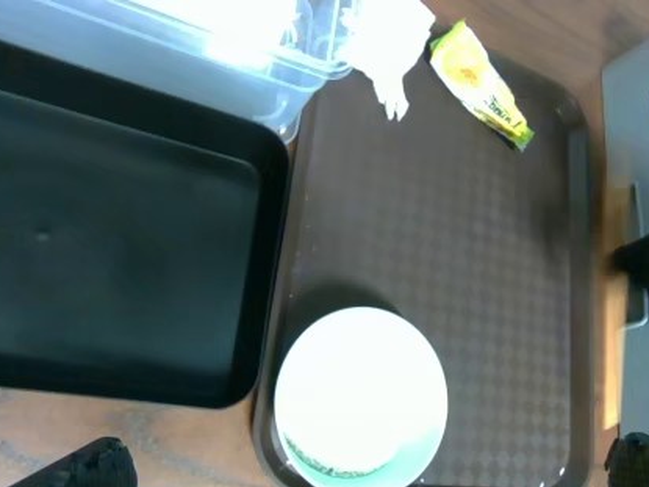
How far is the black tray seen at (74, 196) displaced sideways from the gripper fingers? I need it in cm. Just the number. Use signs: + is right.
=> -18.4
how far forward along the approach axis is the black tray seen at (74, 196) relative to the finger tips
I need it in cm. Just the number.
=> 23.4
